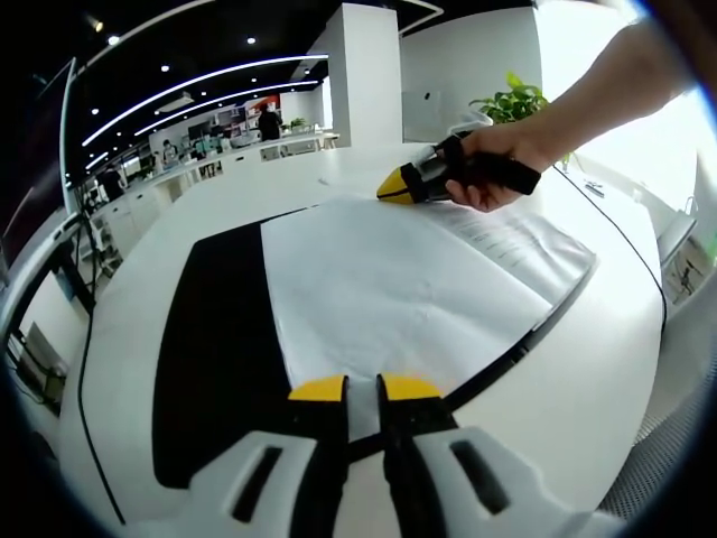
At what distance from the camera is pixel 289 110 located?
524.4cm

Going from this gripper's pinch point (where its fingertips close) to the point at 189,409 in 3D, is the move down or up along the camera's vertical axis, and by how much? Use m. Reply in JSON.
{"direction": "down", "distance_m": 0.030}

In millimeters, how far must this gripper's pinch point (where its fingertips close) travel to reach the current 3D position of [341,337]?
38

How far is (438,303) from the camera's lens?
0.160 meters

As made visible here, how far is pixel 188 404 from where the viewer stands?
0.102 metres

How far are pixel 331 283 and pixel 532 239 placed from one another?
22.8 cm

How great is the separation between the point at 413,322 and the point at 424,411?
78mm

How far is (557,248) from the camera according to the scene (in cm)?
19.9

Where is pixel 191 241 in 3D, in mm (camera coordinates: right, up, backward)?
(-264, 42, -295)

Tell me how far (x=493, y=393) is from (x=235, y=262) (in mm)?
260

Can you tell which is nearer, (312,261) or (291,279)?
(291,279)

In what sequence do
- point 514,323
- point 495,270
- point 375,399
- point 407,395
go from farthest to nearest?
point 495,270 → point 514,323 → point 375,399 → point 407,395

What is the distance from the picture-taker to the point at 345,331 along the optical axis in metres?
0.150

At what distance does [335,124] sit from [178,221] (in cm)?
290.5

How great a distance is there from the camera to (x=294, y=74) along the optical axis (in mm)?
4638

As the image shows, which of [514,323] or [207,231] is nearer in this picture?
[514,323]

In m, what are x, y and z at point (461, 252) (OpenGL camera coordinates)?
(0.092, 0.015, -0.206)

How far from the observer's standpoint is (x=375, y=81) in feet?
7.132

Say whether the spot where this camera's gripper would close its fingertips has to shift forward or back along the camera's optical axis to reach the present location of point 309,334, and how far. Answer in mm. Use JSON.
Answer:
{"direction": "forward", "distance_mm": 34}

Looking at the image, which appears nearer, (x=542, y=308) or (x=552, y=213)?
(x=542, y=308)

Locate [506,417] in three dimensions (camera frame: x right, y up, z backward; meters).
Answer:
(0.080, -0.082, -0.092)

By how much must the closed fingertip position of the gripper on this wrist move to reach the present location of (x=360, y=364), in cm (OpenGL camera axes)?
(-0.4, 0.3, -1.3)

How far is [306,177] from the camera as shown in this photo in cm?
52.1

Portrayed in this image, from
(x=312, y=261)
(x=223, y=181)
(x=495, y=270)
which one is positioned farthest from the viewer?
(x=223, y=181)

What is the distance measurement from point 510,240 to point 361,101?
9.275ft

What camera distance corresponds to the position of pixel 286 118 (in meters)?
5.334

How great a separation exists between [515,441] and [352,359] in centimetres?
10.9
